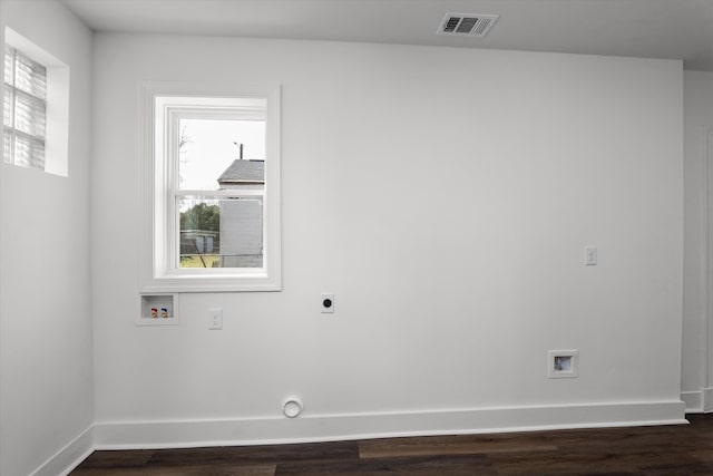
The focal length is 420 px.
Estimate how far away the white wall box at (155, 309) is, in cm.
251.2
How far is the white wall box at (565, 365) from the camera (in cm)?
274.5
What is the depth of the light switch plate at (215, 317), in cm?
253.1
